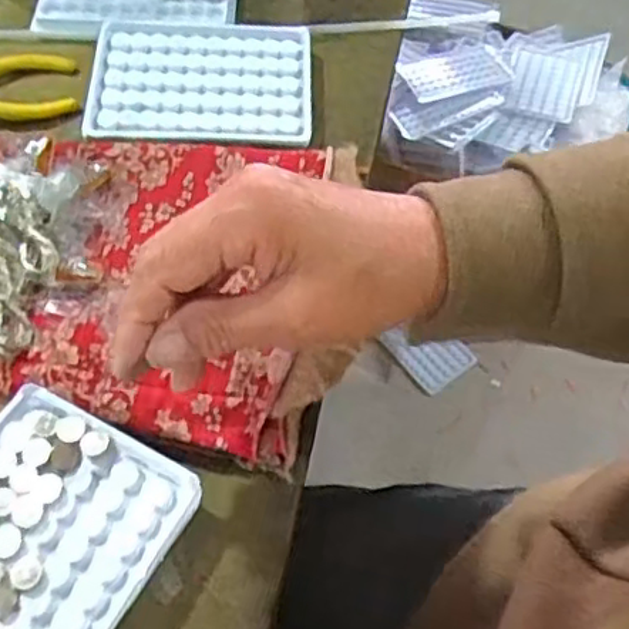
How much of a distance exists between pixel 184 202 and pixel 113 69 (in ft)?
0.362

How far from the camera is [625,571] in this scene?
1.303 ft

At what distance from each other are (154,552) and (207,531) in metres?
0.028

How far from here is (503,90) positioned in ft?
3.164

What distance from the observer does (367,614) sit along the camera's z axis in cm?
55.5

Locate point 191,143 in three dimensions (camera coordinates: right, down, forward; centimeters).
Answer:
(-6.9, -9.6, 44.0)

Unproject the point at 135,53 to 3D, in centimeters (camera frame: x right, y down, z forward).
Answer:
(-10.8, -15.9, 47.5)

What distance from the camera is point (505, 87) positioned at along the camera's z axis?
3.168 ft

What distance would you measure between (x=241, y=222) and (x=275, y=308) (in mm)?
33

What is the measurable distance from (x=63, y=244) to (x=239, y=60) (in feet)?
0.525

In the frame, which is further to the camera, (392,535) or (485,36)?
(485,36)

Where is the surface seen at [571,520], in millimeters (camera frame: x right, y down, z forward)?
(135, 108, 429)

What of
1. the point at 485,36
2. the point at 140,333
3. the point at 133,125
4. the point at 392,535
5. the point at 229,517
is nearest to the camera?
the point at 140,333

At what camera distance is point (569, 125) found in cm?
94.7

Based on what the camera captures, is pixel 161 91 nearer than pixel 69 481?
No

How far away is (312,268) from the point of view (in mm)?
278

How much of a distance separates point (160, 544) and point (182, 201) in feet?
0.580

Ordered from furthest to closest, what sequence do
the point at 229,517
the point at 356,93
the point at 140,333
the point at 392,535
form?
the point at 392,535 → the point at 356,93 → the point at 229,517 → the point at 140,333

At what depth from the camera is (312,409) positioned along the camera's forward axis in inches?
14.43

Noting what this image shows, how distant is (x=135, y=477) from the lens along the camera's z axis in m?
0.346

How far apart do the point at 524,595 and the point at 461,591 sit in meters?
0.082

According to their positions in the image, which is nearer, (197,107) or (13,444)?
(13,444)

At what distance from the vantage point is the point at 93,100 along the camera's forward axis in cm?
45.7
